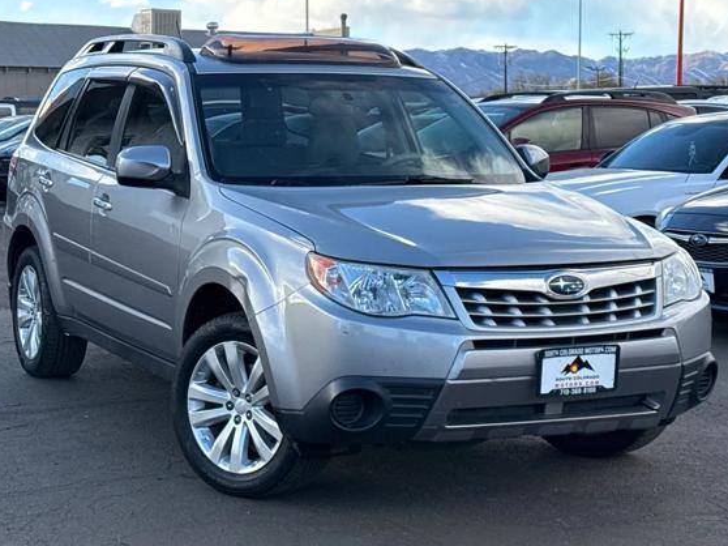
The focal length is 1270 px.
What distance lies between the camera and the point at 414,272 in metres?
4.64

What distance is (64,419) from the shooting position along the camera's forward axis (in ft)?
21.2

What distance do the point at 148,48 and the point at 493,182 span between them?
1.99 m

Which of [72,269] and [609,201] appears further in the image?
[609,201]

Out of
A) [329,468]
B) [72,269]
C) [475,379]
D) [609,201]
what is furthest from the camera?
[609,201]

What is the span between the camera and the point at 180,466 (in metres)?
5.64

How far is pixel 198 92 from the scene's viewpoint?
19.4 ft

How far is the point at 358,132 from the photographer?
6000 millimetres

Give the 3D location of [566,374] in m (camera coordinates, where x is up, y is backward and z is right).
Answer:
(-0.37, -4.71, 0.75)

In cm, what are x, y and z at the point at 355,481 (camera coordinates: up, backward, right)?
(-89, -545, -4)

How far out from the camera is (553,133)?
14.7 metres

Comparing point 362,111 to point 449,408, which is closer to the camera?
point 449,408

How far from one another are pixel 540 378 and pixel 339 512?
102cm

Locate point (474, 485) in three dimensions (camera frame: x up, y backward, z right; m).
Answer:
(-0.91, -5.48, 0.47)

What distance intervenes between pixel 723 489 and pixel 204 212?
254 cm

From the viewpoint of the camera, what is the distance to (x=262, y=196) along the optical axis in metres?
5.30

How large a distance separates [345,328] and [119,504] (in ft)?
4.25

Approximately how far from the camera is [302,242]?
4.81 meters

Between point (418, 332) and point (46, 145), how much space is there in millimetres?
3543

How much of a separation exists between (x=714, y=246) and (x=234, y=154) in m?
4.49

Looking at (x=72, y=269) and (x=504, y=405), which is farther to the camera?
(x=72, y=269)

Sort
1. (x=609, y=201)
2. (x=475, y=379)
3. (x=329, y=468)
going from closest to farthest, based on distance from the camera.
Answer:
(x=475, y=379) → (x=329, y=468) → (x=609, y=201)

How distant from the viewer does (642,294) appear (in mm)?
4979
